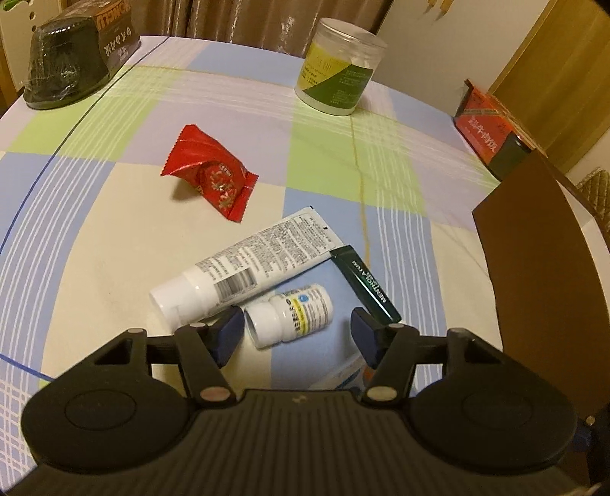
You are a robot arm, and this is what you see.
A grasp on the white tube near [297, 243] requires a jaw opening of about 3.2 centimeters.
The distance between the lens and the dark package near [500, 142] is 33.4 centimeters.
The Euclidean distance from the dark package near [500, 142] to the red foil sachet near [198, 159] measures 41.9 centimeters.
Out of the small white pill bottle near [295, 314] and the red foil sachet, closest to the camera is the small white pill bottle.
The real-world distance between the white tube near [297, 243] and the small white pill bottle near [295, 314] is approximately 5.7 centimeters.
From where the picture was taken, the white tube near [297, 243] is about 19.2 centimeters away.
